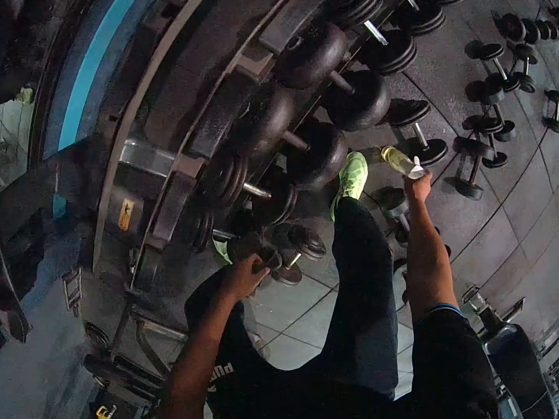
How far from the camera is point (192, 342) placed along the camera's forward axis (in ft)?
1.233

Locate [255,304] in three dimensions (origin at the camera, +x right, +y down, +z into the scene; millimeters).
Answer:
(-137, 540, 1294)

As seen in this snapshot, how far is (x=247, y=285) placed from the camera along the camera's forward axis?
538mm

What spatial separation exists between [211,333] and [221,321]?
0.137ft

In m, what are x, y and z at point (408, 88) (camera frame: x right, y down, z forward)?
(0.509, -0.490, 0.775)

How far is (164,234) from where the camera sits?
0.441 meters

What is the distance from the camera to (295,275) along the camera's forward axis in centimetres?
102.7

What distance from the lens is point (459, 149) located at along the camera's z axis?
2.789 feet

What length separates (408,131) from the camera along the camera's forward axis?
2.769ft

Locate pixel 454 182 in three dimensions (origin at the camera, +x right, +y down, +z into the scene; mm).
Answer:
(823, -140, 919)

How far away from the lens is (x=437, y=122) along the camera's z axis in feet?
2.686

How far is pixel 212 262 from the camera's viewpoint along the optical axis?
1109mm

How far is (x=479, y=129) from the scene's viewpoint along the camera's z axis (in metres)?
0.791
